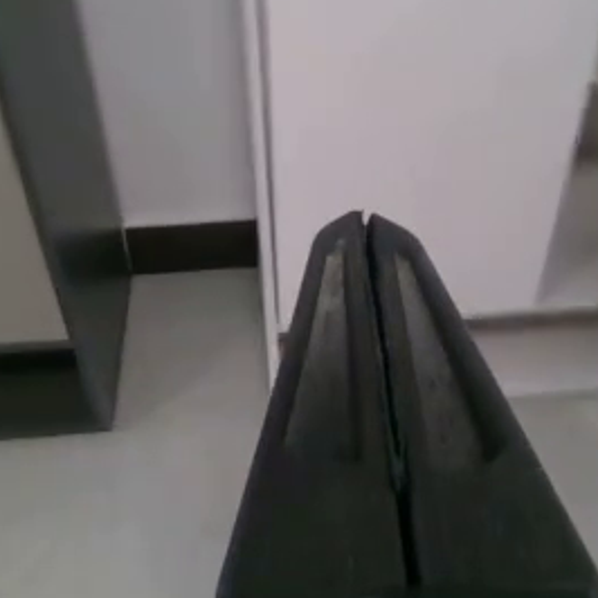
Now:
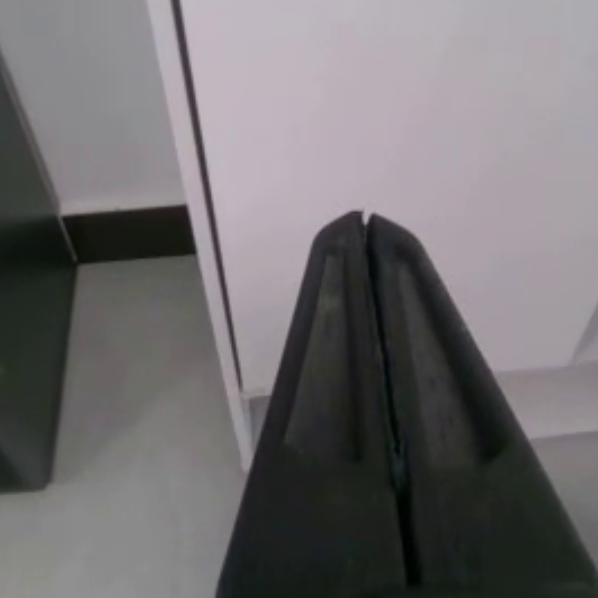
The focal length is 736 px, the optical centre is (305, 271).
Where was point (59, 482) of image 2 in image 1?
[121, 429]
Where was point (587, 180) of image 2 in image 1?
[527, 137]
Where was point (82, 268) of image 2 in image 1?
[135, 278]
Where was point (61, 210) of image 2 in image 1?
[124, 222]
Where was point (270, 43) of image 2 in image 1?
[315, 26]
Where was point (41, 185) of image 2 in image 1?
[112, 200]
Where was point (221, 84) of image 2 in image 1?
[283, 54]
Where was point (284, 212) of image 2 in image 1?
[318, 156]
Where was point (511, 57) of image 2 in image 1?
[466, 39]
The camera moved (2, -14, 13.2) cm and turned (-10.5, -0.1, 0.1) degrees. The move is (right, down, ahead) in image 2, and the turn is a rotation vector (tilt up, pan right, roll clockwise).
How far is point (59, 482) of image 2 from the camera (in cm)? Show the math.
In image 1: (121, 429)
Lens distortion: small
Without the rotation = (121, 429) rotated by (10.5, 0.1, -0.1) degrees = (127, 292)
Parallax in y = 292 - 482 = -190 px
Pixels from centre = 292 - 271 = 21 px
Depth = (focal length × move down - pixels from centre × move ahead) / parallax = (736 × (-14) - 21 × 13.2) / (-190) = (-10304 - 277.2) / (-190) = -10581.2 / (-190) = 55.7 cm
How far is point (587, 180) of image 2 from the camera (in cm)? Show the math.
In image 1: (527, 137)
Lens distortion: small
Without the rotation = (527, 137) rotated by (10.5, 0.1, -0.1) degrees = (540, -9)
Parallax in y = -9 - 180 = -189 px
Pixels from centre = -9 - 271 = -280 px
Depth = (focal length × move down - pixels from centre × move ahead) / parallax = (736 × (-14) - (-280) × 13.2) / (-189) = (-10304 - (-3696)) / (-189) = -6608 / (-189) = 35.0 cm
